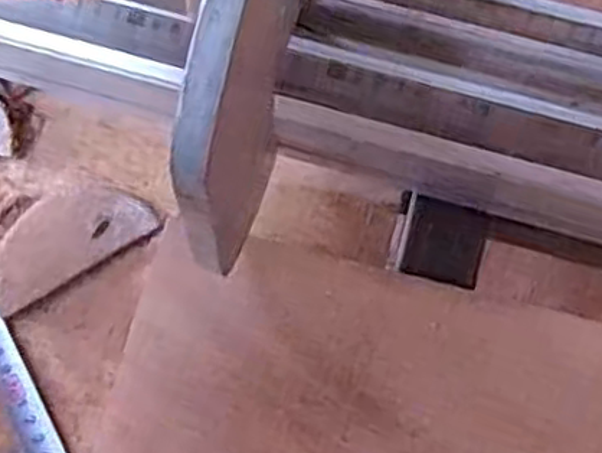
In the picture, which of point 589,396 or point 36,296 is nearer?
point 589,396

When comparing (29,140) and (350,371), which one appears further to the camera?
(29,140)

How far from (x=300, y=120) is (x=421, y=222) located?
84 mm

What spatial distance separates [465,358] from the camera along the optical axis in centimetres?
41.4

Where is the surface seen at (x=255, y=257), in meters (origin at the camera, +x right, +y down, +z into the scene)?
(-0.022, 0.015, 0.423)

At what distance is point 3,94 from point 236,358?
0.213 metres

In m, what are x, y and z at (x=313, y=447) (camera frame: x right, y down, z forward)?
(0.006, 0.103, 0.409)

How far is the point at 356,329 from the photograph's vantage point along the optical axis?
41.8 cm

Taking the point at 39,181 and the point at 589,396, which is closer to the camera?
the point at 589,396

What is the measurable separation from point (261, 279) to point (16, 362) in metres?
0.141

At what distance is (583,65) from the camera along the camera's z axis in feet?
1.358

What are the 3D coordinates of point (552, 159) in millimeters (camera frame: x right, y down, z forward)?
(115, -31, 404)

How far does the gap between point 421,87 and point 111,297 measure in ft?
0.649

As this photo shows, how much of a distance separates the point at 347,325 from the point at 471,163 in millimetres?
97

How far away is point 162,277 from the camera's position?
1.395ft

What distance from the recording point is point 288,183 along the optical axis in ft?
1.571

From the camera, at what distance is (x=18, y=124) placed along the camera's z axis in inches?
19.30

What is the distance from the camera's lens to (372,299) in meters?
0.421

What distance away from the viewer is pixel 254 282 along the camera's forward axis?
1.381 feet

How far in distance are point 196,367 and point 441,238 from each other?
0.461 feet

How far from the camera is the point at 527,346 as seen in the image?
414mm
